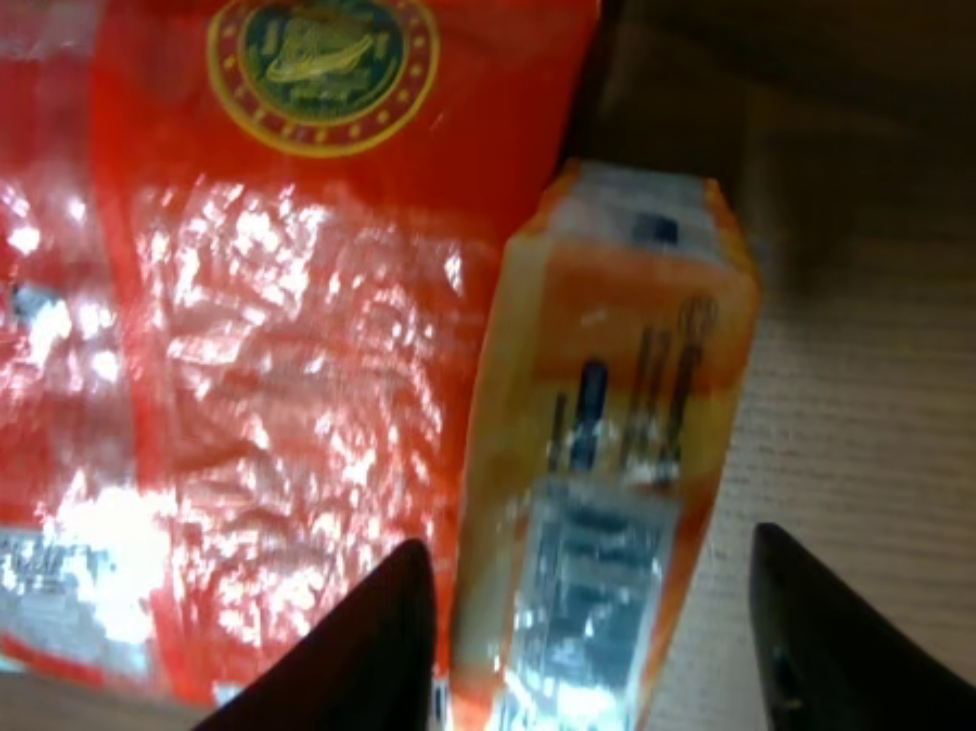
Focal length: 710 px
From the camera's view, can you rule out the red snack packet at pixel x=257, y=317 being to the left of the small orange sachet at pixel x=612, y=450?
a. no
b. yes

a

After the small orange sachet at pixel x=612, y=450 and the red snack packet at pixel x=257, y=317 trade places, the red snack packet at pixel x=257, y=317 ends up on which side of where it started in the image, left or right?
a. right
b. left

a

